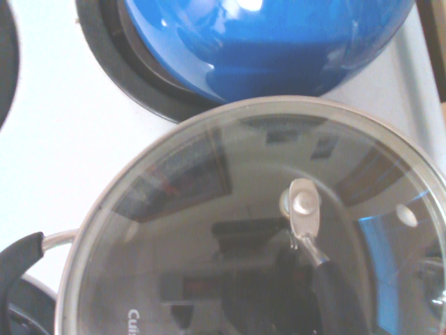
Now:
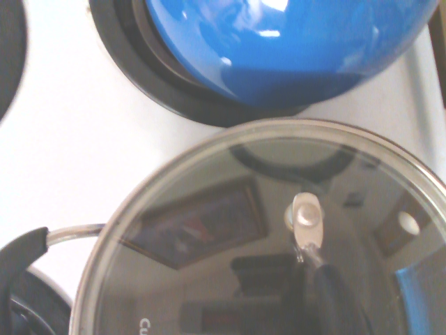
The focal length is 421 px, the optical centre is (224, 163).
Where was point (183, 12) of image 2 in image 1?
[162, 19]
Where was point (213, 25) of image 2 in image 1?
[192, 30]
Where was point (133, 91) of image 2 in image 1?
[124, 99]
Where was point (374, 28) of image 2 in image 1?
[353, 23]
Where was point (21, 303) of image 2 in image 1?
[21, 312]
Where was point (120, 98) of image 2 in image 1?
[111, 106]
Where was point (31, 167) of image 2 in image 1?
[28, 178]
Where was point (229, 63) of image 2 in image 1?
[212, 68]
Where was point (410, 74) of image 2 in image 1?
[404, 68]
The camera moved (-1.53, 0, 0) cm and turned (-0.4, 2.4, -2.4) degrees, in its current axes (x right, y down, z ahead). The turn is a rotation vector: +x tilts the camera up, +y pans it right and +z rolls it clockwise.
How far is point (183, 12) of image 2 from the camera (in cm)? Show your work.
In image 1: (162, 19)
Lens distortion: small
With the camera's turn undone = (162, 19) rotated by (0.4, -2.4, 2.4) degrees = (150, 12)
Disparity in x = 150 − 183 = -33 px
Pixels from centre = 150 − 224 = -74 px
Depth = (focal length × move right − pixels from centre × move ahead) ÷ disparity = (421 × (-1.53) − (-74) × 0) ÷ (-33) = (-644.13 − 0) ÷ (-33) = -644.13 ÷ (-33) = 19.5 cm
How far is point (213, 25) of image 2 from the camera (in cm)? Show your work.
In image 1: (192, 30)
Lens distortion: small
With the camera's turn undone = (192, 30) rotated by (0.4, -2.4, 2.4) degrees = (180, 25)
Disparity in x = 180 − 213 = -33 px
Pixels from centre = 180 − 224 = -44 px
Depth = (focal length × move right − pixels from centre × move ahead) ÷ disparity = (421 × (-1.53) − (-44) × 0) ÷ (-33) = (-644.13 − 0) ÷ (-33) = -644.13 ÷ (-33) = 19.5 cm
